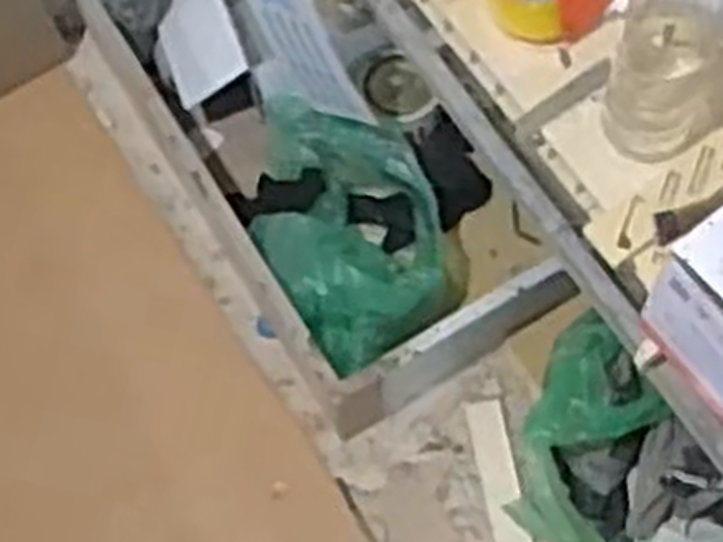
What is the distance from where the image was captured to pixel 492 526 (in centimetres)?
142.1

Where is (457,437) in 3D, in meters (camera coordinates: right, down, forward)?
(0.111, 0.187, 1.466)

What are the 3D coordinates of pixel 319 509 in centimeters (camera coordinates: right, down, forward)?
(-4.2, 25.9, 143.3)

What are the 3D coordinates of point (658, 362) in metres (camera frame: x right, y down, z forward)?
(0.229, 0.070, 0.983)

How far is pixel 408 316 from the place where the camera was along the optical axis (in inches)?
54.44

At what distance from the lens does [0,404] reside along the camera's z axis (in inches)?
74.28

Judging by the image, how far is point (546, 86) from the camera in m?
1.056

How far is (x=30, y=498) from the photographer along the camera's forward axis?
1.458m

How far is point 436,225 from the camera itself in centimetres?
148.6

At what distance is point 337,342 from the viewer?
1.372 metres

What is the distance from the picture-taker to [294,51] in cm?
130.6

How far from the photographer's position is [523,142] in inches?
42.16
